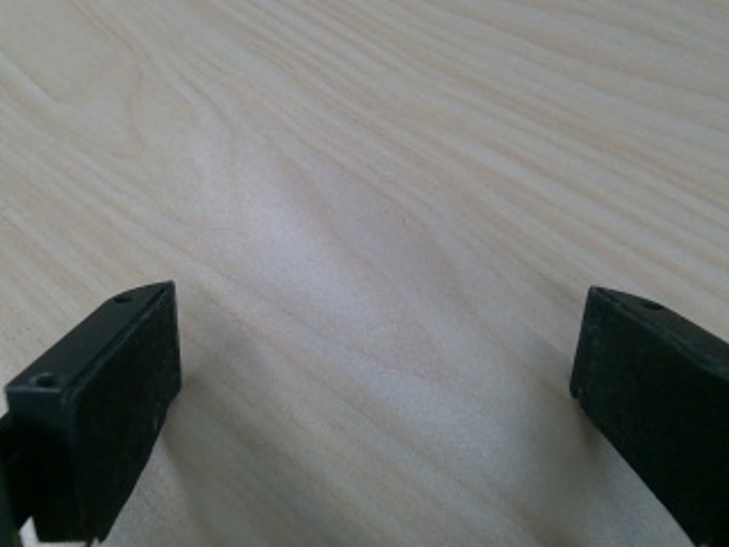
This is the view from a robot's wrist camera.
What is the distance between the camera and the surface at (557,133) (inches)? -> Approximately 5.5 in.
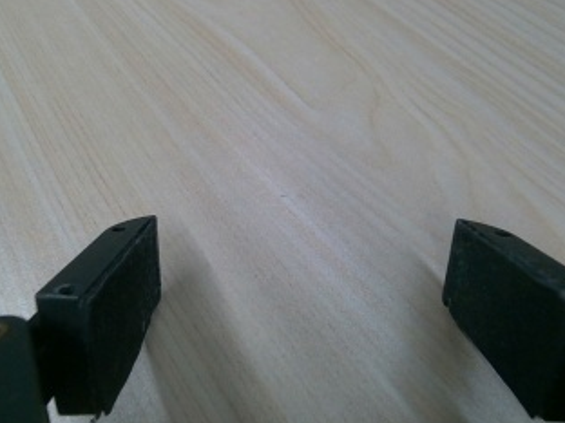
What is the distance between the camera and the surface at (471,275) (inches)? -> Approximately 3.2 in.
